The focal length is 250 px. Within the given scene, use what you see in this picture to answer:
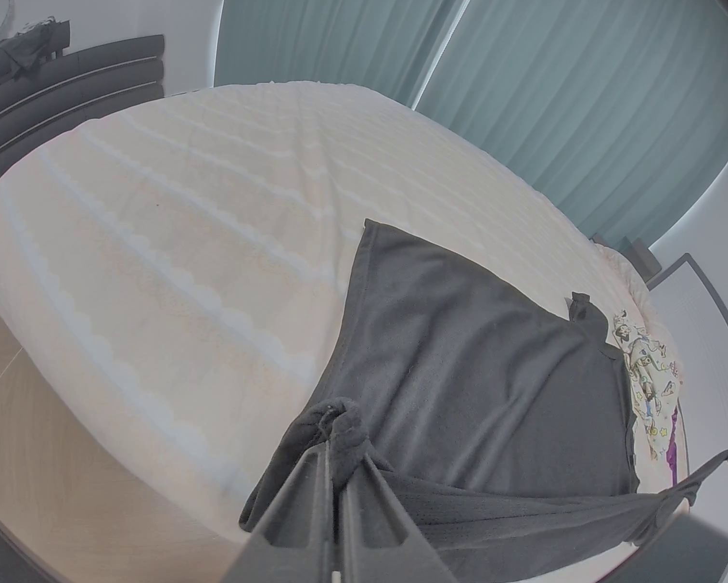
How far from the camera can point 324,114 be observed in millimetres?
521

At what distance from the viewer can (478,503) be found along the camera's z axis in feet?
0.410

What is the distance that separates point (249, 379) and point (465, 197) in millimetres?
514

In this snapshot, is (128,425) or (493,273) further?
(493,273)

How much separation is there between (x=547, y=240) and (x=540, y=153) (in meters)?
1.059

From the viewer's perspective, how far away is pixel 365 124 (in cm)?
57.2

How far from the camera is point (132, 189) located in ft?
0.622

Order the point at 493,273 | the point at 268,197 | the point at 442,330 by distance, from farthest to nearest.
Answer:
the point at 493,273 → the point at 268,197 → the point at 442,330

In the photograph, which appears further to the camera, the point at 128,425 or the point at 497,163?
the point at 497,163

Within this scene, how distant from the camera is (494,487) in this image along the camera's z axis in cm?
14.0

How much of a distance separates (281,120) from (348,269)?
377 mm

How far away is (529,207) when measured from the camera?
737 millimetres

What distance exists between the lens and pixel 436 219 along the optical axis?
364 mm

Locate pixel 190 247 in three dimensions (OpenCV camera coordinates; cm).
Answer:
(-14.2, -4.0, 17.7)

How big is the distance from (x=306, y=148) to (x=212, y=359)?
1.127 ft

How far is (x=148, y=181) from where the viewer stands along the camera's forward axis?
20.5cm

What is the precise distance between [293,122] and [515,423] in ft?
1.815

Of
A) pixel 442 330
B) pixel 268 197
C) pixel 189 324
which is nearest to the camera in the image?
pixel 189 324

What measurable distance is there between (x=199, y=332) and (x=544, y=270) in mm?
572

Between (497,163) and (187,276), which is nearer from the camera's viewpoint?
(187,276)

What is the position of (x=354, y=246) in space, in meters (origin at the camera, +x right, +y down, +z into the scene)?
(-0.009, -0.044, 0.248)

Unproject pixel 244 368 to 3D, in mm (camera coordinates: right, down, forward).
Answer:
(-75, 47, 140)

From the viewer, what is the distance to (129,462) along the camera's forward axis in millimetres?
84
